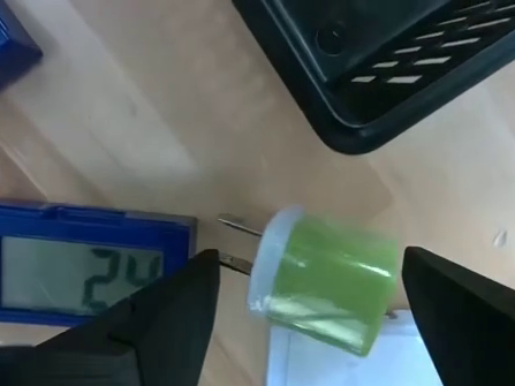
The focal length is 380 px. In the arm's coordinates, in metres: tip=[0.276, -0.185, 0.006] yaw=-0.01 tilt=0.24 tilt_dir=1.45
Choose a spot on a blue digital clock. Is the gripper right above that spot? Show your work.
Blue digital clock: at (68, 262)
Going straight down, the gripper lands at: (321, 270)
Offset right in the picture ≈ -0.076 m
Offset up in the picture ≈ 0.001 m
Picture right, in the arm's axes = (cos(yaw), sin(yaw)) = (cos(-0.01), sin(-0.01)) = (1.000, -0.010)
Picture up, in the arm's axes = (-sin(yaw), cos(yaw)) = (0.010, 1.000)
Move = offset right * picture right + offset up * picture up = -0.076 * (1.000, -0.010) + 0.001 * (0.010, 1.000) = (-0.076, 0.002) m
New position = tip + move = (0.276, -0.185) + (-0.076, 0.002) = (0.200, -0.183) m
Length of the move = sqrt((-0.076)^2 + 0.002^2) = 0.076 m
Lined up (within 0.02 m)? 0.076 >= 0.02, so no
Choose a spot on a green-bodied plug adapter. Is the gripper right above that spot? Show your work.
Green-bodied plug adapter: at (324, 280)
Going straight down, the gripper lands at: (321, 270)
Offset right in the picture ≈ -0.001 m
Offset up in the picture ≈ 0.002 m
Picture right, in the arm's axes = (cos(yaw), sin(yaw)) = (cos(-0.01), sin(-0.01)) = (1.000, -0.010)
Picture up, in the arm's axes = (-sin(yaw), cos(yaw)) = (0.010, 1.000)
Move = offset right * picture right + offset up * picture up = -0.001 * (1.000, -0.010) + 0.002 * (0.010, 1.000) = (-0.001, 0.002) m
New position = tip + move = (0.276, -0.185) + (-0.001, 0.002) = (0.275, -0.183) m
Length of the move = sqrt((-0.001)^2 + 0.002^2) = 0.002 m
Lined up (within 0.02 m)? 0.002 < 0.02, so yes
